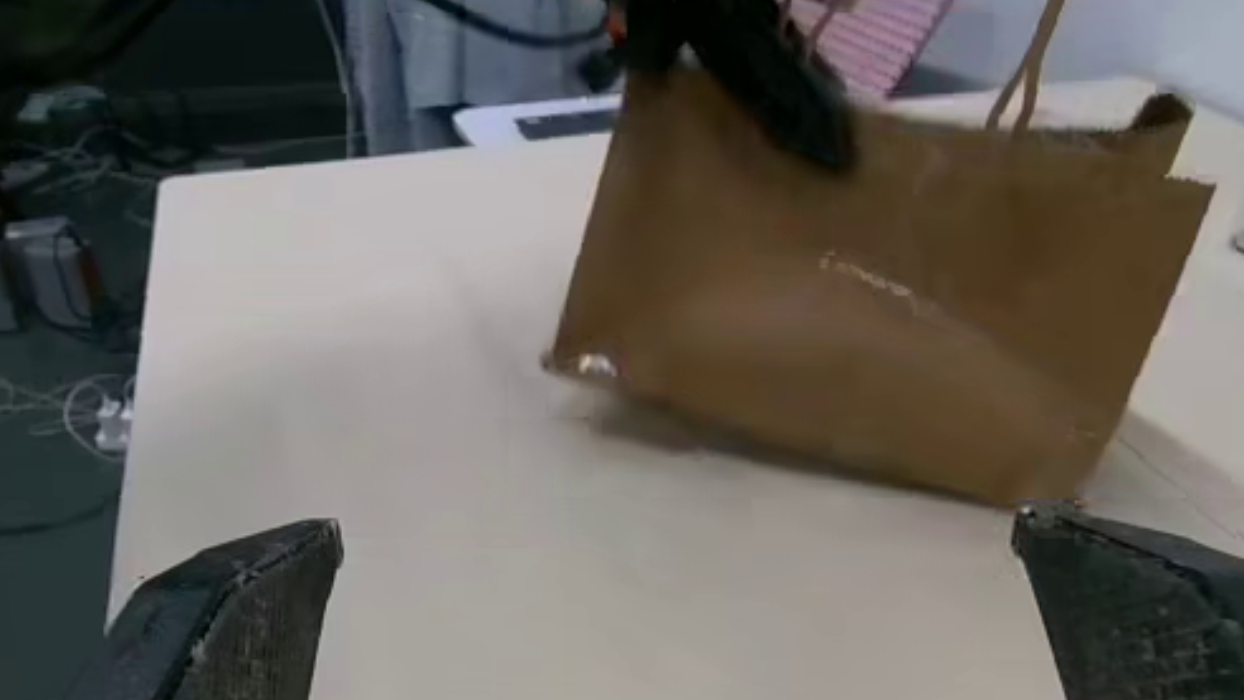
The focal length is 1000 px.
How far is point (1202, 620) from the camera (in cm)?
7.3
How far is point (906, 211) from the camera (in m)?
0.346
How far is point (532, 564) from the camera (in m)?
0.347
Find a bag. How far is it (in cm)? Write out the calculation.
Location: (934, 317)
Opposite edges: (610, 155), (1160, 320)
Apparent size = √((1160 − 610)² + (320 − 155)²) = 574 px
Actual size ≈ 19.7 cm
Depth = focal length × actual size / apparent size = 1000 × 19.7 / 574 = 34.3 cm
